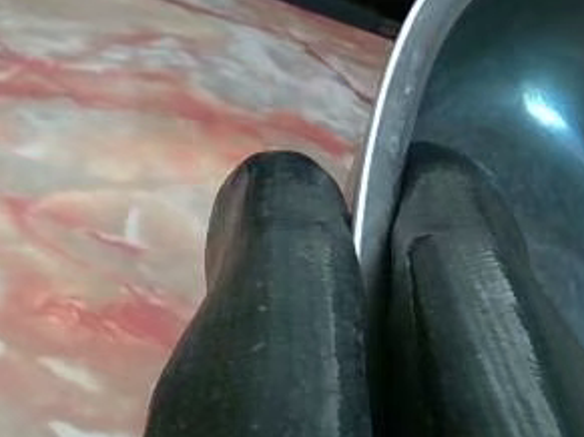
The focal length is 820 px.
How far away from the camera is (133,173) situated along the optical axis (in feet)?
1.363

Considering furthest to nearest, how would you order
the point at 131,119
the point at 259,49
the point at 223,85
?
the point at 259,49 > the point at 223,85 > the point at 131,119

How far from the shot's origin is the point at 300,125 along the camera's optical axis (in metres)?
0.565

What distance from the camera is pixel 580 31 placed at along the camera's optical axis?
168 millimetres

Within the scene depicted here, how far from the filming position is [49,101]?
1.479ft

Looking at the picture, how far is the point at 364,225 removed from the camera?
0.287 feet

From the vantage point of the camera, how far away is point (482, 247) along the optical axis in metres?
0.075

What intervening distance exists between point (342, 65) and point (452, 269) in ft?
2.228

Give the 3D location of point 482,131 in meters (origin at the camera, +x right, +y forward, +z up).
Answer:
(0.038, 0.162, 0.018)

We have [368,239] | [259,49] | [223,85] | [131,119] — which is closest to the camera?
[368,239]

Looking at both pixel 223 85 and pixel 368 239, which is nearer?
pixel 368 239

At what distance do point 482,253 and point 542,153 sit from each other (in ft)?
0.364

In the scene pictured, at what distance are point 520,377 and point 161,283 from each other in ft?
0.958

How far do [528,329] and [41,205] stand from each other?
32.3 cm

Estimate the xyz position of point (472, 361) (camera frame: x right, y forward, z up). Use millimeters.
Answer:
(14, 64, -11)

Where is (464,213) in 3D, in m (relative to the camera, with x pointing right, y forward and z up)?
(0.018, 0.083, 0.001)

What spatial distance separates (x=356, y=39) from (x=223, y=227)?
78.3 cm

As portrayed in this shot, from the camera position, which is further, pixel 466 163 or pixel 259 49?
pixel 259 49

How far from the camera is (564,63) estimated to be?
17.3 cm

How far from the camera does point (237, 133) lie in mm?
512

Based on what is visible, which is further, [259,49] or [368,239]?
[259,49]

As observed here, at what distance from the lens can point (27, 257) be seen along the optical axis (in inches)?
12.87

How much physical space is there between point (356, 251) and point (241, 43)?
61.7cm
